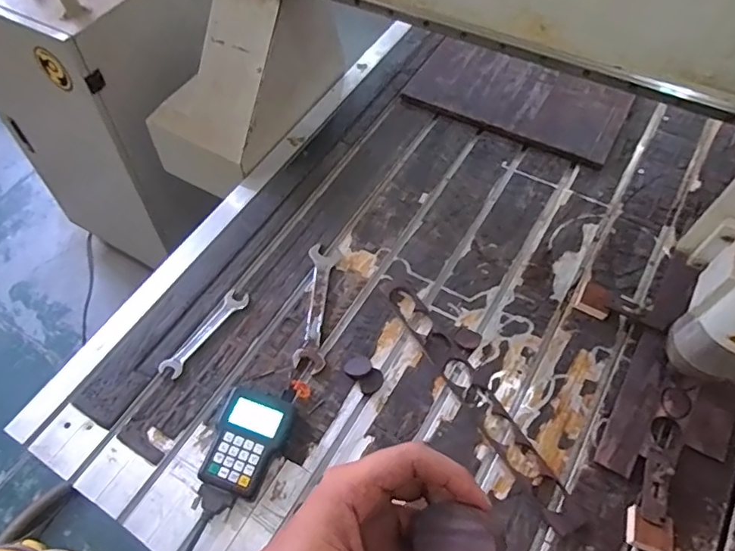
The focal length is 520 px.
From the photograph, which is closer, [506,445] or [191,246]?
[506,445]

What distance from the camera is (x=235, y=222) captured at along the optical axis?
0.99m

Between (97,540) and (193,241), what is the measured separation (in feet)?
3.24

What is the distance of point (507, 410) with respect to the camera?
804 millimetres

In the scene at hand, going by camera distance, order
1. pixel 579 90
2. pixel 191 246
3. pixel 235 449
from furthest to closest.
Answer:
pixel 579 90
pixel 191 246
pixel 235 449

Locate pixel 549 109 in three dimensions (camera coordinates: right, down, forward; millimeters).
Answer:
(384, -352, 1181)

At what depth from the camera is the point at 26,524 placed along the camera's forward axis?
1.29 meters

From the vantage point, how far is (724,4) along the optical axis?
63.7cm

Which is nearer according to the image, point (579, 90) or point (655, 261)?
point (655, 261)

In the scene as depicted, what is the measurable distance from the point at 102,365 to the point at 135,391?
0.08 m

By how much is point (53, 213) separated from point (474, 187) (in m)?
1.72

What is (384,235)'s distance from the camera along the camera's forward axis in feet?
3.23

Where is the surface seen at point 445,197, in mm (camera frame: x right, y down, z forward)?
(146, -148, 1039)

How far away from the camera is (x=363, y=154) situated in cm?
109.9

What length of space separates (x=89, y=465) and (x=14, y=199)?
173.7cm

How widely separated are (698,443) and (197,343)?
0.77 metres

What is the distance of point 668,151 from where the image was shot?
1.13 meters

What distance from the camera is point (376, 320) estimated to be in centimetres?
88.1

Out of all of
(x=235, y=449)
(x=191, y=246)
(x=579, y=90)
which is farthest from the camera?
(x=579, y=90)

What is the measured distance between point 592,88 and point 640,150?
19.4 centimetres

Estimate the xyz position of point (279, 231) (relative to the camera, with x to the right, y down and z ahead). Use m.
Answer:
(-0.170, -0.082, 0.977)

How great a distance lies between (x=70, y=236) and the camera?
1.85 metres

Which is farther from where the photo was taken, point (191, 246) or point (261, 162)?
point (261, 162)
